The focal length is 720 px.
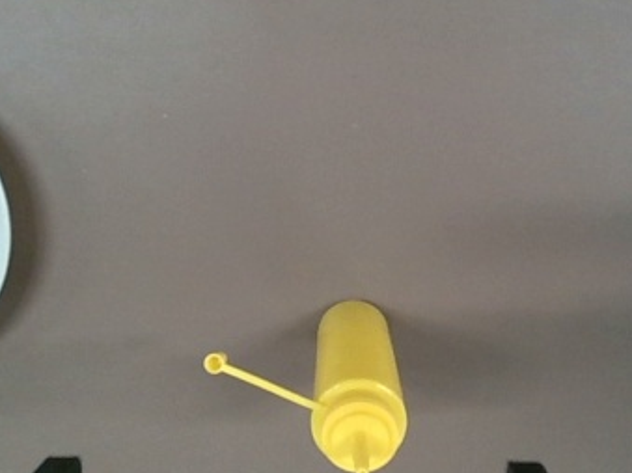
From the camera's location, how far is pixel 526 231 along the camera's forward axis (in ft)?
1.558

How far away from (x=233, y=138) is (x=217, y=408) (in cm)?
18.8

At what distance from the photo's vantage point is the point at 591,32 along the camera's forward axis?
0.449 m

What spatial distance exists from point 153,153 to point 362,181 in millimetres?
137

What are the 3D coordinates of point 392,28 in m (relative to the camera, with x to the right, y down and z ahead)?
(0.049, -0.132, 0.453)

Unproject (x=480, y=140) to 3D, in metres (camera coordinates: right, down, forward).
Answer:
(0.107, -0.063, 0.465)

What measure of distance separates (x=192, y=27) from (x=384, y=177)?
156 millimetres

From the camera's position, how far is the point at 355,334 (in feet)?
1.370

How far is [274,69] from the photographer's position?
461mm

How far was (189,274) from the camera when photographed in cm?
49.0

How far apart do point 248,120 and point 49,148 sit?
0.132 metres

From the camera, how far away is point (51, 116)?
1.547ft

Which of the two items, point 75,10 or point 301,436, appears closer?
point 75,10

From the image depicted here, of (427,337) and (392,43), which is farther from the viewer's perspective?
(427,337)

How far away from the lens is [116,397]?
0.509 meters

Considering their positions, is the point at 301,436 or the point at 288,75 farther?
the point at 301,436

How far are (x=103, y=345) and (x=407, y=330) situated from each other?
208 mm

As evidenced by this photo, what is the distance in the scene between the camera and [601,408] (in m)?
0.497

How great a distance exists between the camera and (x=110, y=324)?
499mm

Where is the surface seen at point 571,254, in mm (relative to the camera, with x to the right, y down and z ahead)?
(171, 12, 476)

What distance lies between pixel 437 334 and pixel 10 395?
0.979ft
